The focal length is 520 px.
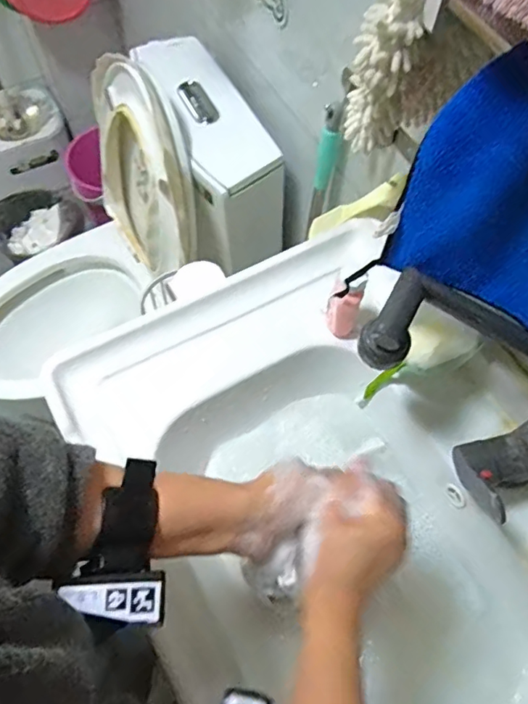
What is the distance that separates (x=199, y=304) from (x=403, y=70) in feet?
1.13

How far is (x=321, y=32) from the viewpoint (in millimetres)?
640

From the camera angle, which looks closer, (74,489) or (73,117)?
(74,489)

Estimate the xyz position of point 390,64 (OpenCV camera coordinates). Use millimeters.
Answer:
(93, -210, 379)

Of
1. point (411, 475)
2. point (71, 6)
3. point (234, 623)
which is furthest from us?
point (71, 6)

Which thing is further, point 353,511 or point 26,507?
point 353,511

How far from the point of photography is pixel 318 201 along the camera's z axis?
78.5 cm

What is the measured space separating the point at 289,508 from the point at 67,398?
1.042 feet

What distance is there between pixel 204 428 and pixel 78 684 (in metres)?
0.40

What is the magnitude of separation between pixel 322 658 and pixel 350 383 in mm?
363

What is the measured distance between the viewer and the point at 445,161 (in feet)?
1.21

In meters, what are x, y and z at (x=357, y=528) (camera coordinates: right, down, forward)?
(0.068, 0.128, 0.375)

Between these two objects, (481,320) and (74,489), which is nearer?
(74,489)

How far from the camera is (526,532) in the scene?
1.779 feet

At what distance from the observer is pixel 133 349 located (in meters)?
0.62

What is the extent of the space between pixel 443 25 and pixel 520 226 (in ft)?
0.49

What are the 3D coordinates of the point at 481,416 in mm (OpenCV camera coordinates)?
(254, 75, 599)

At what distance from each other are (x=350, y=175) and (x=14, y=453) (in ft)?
1.90

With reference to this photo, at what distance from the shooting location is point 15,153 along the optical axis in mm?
1658

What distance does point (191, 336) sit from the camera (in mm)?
630

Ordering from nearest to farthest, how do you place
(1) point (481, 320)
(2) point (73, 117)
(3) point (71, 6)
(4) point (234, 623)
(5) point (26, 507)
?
(5) point (26, 507)
(1) point (481, 320)
(4) point (234, 623)
(3) point (71, 6)
(2) point (73, 117)

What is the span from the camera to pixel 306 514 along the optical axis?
1.288 feet

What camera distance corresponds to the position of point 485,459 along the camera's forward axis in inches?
19.92
